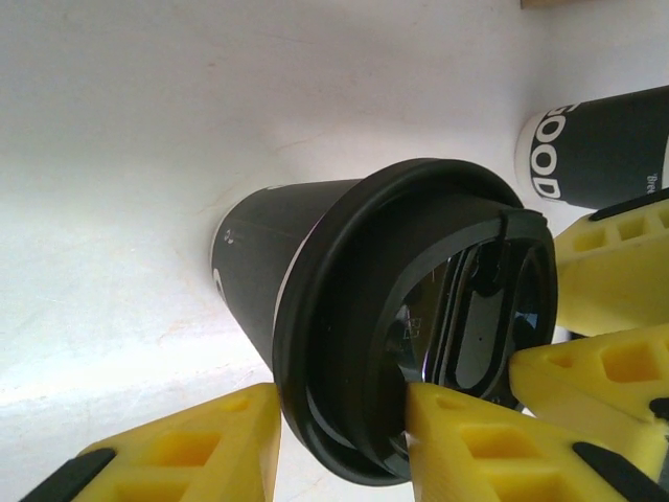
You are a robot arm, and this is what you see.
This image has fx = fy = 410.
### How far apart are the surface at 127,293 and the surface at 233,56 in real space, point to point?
About 108 mm, straight-line.

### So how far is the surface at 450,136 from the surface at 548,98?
Around 104 mm, point to point.

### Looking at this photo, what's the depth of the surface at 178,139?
Close to 167 mm.

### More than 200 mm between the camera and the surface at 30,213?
No

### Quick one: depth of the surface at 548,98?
Roughly 295 mm from the viewpoint.

